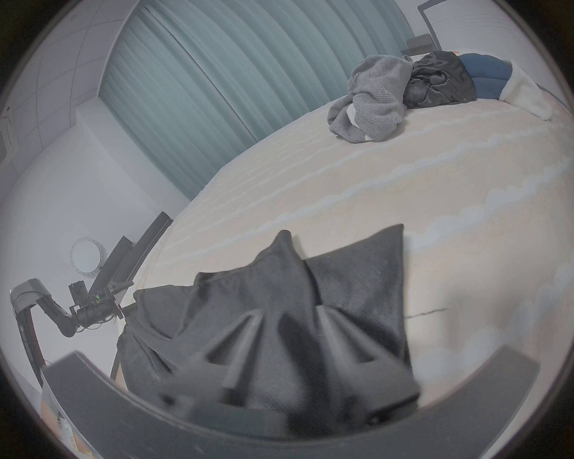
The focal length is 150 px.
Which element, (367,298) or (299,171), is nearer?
(367,298)

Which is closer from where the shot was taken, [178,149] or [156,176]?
[178,149]

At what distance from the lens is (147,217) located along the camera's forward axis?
1762mm

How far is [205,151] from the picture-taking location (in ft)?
5.209

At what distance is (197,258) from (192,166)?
2049 mm

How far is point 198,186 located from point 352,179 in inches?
93.74

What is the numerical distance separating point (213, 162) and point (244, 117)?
71.3cm

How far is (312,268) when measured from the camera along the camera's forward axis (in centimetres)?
12.9

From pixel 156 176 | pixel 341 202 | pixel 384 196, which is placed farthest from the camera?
pixel 156 176

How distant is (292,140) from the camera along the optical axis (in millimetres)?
452

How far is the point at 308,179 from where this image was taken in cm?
21.9

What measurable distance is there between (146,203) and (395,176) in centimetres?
268.0

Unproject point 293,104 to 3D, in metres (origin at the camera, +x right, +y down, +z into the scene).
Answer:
(0.059, -1.066, 1.100)

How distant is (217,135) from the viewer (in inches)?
55.65

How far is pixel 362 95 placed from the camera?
0.605ft

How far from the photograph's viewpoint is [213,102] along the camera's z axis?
3.754 feet

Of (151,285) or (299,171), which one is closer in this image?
(299,171)

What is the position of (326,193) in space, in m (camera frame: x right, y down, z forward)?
(0.047, -0.042, 0.174)

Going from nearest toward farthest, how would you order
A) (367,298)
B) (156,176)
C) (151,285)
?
1. (367,298)
2. (151,285)
3. (156,176)

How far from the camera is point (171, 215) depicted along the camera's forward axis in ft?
6.652

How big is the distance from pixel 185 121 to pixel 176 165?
700 millimetres

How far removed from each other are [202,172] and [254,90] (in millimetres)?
1225

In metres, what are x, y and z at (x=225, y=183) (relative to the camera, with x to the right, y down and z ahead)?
(-0.253, -0.190, 0.601)
